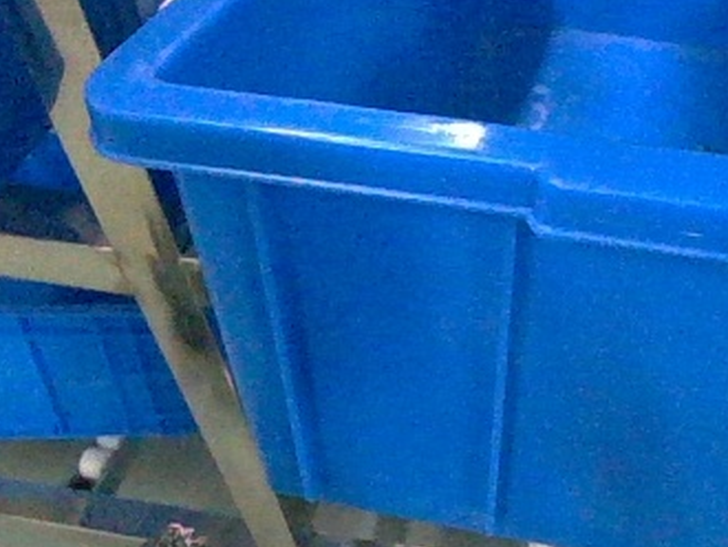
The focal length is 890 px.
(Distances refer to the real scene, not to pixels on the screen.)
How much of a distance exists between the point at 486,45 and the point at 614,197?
18.50 inches

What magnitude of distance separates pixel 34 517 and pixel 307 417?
656 mm

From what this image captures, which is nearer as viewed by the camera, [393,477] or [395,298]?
[395,298]

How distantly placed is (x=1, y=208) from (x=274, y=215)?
324 mm

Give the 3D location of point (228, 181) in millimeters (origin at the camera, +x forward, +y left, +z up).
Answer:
(234, 33, 23)

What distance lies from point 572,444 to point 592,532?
4.6 cm

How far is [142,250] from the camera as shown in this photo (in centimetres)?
47.9

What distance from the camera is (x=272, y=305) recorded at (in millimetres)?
253

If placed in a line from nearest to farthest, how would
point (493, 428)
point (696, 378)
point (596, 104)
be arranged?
point (696, 378), point (493, 428), point (596, 104)

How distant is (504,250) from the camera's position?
221mm

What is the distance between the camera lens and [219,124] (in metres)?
0.216

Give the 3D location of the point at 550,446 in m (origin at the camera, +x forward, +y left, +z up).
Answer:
(0.268, -0.059, -0.054)

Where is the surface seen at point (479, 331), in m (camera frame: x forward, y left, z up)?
(0.245, -0.033, -0.017)

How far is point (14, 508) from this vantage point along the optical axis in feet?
2.823

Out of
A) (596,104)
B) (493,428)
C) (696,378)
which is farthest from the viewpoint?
(596,104)

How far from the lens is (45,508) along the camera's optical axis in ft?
2.809

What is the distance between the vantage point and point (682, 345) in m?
0.223

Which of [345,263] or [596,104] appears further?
[596,104]

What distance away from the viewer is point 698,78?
0.608 metres

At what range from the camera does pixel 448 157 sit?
0.201 m

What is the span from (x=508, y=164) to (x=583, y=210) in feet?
0.065

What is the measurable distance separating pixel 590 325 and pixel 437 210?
2.05 inches
